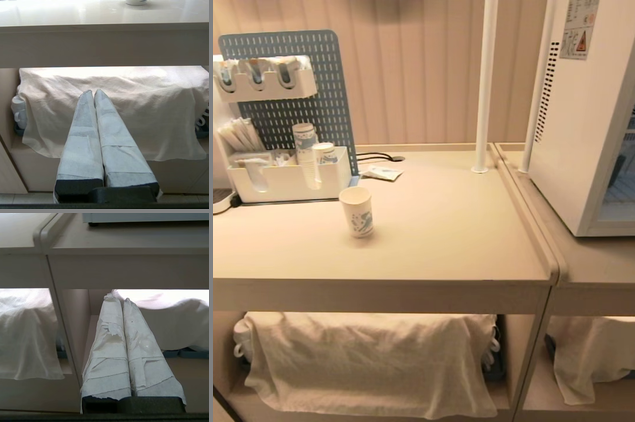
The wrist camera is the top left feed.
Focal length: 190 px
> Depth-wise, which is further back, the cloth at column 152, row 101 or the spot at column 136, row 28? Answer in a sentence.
Given the cloth at column 152, row 101 and the spot at column 136, row 28, the farther one from the lens is the cloth at column 152, row 101.
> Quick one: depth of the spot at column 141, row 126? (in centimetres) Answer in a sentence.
The spot at column 141, row 126 is at a depth of 74.7cm.
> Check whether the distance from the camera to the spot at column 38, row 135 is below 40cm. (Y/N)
N.
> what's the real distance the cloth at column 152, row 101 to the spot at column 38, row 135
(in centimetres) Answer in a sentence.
The cloth at column 152, row 101 and the spot at column 38, row 135 are 45.8cm apart.
